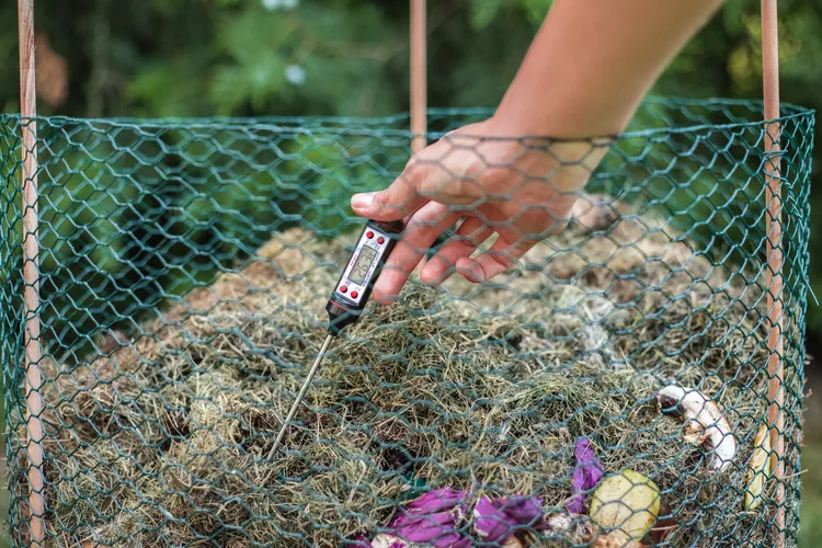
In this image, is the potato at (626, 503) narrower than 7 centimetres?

yes

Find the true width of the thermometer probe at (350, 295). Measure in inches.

0.9 inches

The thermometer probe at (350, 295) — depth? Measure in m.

0.829 metres

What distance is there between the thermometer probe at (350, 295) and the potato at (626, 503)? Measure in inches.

9.0 inches

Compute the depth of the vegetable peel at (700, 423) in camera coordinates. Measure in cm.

85.8 centimetres

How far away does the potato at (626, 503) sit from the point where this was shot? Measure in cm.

79.9 centimetres

